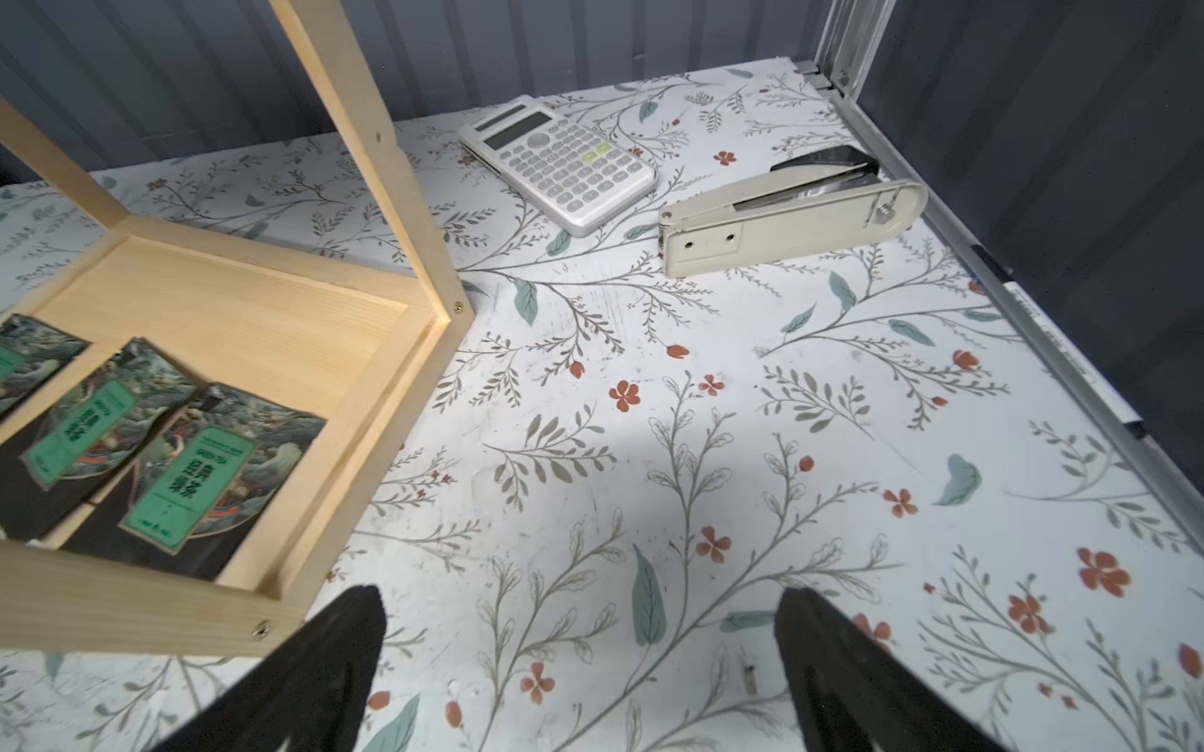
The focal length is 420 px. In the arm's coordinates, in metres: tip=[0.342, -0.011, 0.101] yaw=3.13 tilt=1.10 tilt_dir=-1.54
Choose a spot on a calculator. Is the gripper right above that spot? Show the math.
Calculator: at (558, 163)
Spot straight below the gripper: (605, 649)
Offset right in the picture ~ -0.028 m
Offset up in the picture ~ 0.296 m
Picture right, in the arm's axes = (cos(yaw), sin(yaw)) = (cos(3.13), sin(3.13)) = (-1.000, 0.012)
Picture up, in the arm's axes = (-sin(yaw), cos(yaw)) = (-0.012, -1.000)
Move = offset right * picture right + offset up * picture up = -0.028 * (-1.000, 0.012) + 0.296 * (-0.012, -1.000) = (0.024, -0.296) m
Goal = tip + move = (0.342, -0.011) + (0.024, -0.296) = (0.366, -0.307) m
Length of the move = sqrt(0.024**2 + (-0.296)**2) = 0.297 m
Lined up (within 0.02 m)? 0.297 >= 0.02, so no
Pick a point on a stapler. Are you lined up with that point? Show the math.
Stapler: at (821, 205)
Spot straight below the gripper: (605, 649)
Offset right in the picture ~ 0.138 m
Offset up in the picture ~ 0.212 m
Picture right, in the arm's axes = (cos(yaw), sin(yaw)) = (cos(3.13), sin(3.13)) = (-1.000, 0.012)
Picture up, in the arm's axes = (-sin(yaw), cos(yaw)) = (-0.012, -1.000)
Move = offset right * picture right + offset up * picture up = 0.138 * (-1.000, 0.012) + 0.212 * (-0.012, -1.000) = (-0.141, -0.210) m
Goal = tip + move = (0.342, -0.011) + (-0.141, -0.210) = (0.201, -0.221) m
Length of the move = sqrt((-0.141)**2 + (-0.210)**2) = 0.253 m
Lined up (within 0.02 m)? 0.253 >= 0.02, so no
